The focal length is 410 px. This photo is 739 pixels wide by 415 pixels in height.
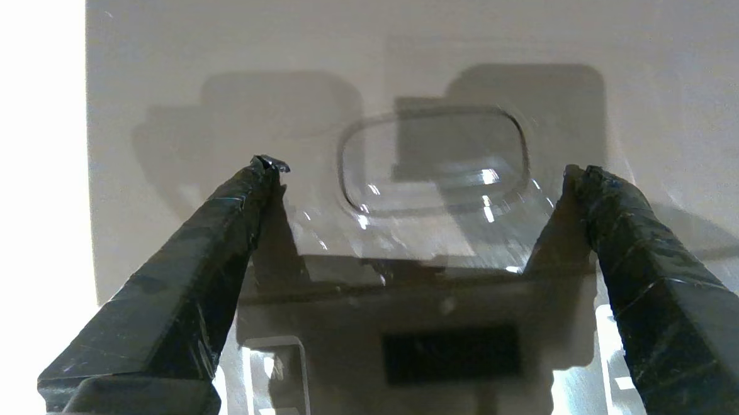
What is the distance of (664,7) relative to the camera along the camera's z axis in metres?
0.15

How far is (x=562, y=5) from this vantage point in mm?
151

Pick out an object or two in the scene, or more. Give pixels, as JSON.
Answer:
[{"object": "oval release button", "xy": [431, 164]}]

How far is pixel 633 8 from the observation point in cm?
14.9

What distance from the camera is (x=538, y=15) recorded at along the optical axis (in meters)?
0.15

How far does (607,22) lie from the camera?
149 millimetres
